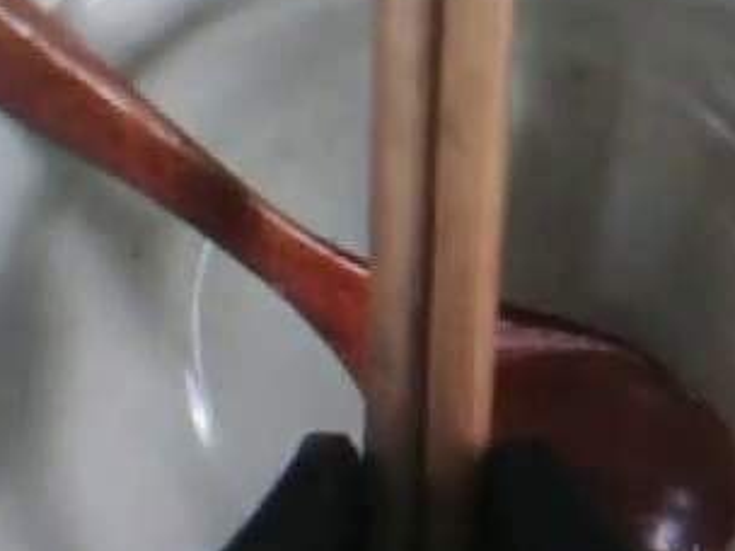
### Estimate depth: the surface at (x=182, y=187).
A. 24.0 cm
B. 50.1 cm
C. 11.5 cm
C.

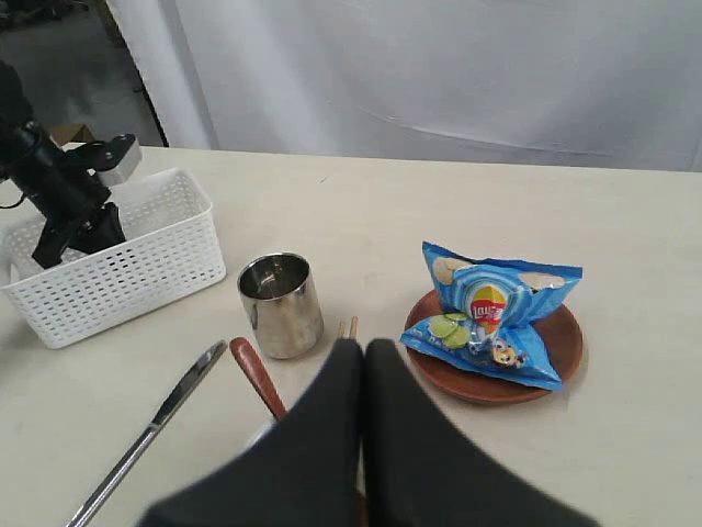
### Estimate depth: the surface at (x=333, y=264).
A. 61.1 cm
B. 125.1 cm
A.

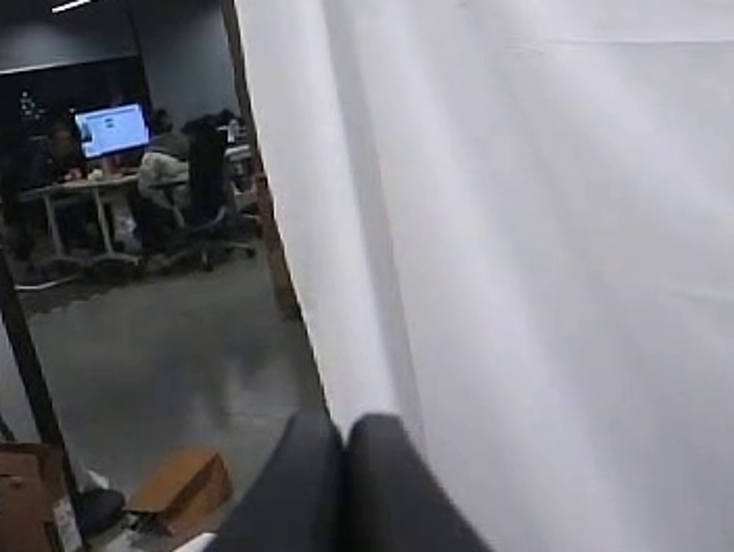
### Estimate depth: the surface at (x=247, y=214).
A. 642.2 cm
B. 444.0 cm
A.

